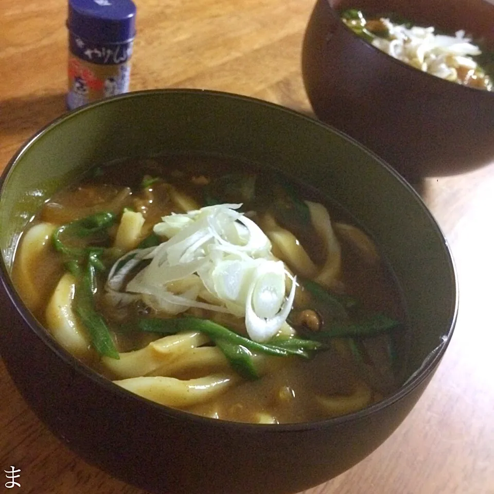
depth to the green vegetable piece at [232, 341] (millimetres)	310
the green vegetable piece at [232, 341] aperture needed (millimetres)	9
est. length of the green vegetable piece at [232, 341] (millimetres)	60
